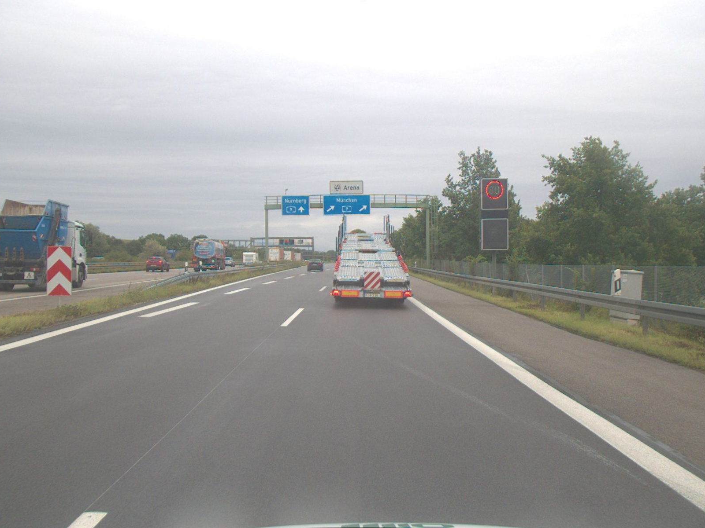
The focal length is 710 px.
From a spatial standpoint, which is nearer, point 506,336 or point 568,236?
point 506,336

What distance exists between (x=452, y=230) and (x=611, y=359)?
55.3m

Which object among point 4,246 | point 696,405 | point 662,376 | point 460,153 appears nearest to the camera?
point 696,405

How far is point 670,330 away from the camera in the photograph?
53.3 ft

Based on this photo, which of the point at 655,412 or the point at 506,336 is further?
the point at 506,336

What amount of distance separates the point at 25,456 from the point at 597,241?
44907mm

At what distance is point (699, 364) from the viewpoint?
35.5ft

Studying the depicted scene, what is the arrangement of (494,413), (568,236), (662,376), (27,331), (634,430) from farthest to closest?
(568,236) → (27,331) → (662,376) → (494,413) → (634,430)

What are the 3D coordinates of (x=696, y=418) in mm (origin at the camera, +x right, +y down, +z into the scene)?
(3464, 1481, 7138)

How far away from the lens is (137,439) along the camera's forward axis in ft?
20.2

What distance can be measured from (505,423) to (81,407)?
4251mm

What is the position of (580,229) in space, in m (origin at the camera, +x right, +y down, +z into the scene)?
(14.79, -2.16, 45.83)

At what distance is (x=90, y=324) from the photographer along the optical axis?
16149mm

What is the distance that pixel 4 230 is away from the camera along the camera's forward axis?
28.5 meters

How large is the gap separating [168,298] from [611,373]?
19928 mm

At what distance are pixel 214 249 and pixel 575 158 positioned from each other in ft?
131

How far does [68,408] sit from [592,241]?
4347 cm

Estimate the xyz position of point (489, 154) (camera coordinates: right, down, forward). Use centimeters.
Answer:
(1289, -983, 6685)

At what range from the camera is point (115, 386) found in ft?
27.8

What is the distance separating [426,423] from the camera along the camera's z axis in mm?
6754

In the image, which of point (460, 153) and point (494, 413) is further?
point (460, 153)

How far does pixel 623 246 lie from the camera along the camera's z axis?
45.9 m

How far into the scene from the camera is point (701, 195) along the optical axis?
61558 millimetres
